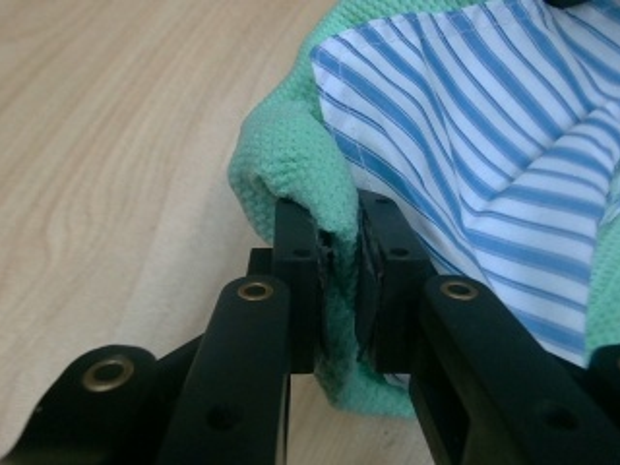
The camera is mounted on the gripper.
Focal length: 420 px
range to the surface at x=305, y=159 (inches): 3.7
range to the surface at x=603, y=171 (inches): 4.8
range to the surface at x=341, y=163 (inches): 3.8
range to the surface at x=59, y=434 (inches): 1.9
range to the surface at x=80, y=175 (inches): 6.0
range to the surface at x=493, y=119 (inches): 5.1
